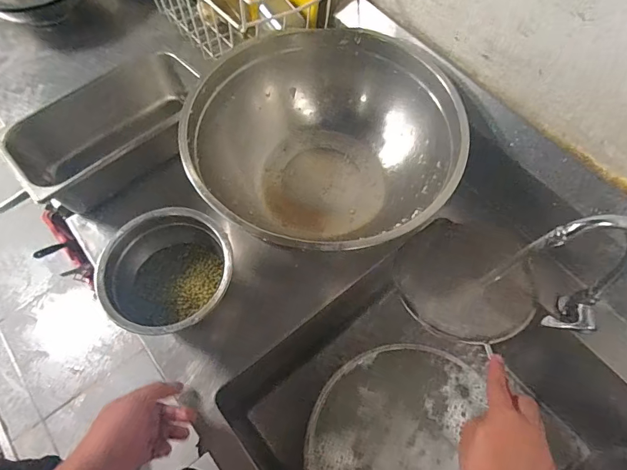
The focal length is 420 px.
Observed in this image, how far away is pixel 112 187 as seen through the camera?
63.9 centimetres

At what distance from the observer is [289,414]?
0.778m

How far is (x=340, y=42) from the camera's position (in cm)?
63.5

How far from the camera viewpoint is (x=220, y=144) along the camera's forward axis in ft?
2.016

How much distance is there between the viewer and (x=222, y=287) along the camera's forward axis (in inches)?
20.20

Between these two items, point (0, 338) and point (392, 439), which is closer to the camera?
point (392, 439)

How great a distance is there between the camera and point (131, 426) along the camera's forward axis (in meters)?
0.435

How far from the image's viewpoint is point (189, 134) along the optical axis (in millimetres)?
567

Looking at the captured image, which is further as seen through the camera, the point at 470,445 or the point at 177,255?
the point at 177,255

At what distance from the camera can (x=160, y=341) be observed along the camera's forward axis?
1.845 ft

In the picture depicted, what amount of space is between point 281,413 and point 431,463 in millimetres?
282

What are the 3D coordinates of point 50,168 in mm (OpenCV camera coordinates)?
(-416, -105, 660)

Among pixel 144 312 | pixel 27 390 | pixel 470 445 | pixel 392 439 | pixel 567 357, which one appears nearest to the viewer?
pixel 470 445

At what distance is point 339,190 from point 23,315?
1.218 metres

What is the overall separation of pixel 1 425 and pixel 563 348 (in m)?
1.502

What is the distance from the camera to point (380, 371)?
0.666m

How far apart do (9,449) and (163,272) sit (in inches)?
43.20

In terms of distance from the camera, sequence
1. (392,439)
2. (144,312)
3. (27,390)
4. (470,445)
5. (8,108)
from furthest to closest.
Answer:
1. (27,390)
2. (8,108)
3. (392,439)
4. (144,312)
5. (470,445)

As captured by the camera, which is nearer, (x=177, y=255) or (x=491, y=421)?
(x=491, y=421)

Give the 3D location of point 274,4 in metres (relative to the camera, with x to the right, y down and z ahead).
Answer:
(-0.064, -0.377, 0.683)

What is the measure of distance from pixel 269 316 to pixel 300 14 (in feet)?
1.604

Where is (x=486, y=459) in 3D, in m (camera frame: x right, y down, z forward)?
(0.178, 0.230, 0.429)

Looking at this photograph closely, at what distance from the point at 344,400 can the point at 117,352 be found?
3.186ft
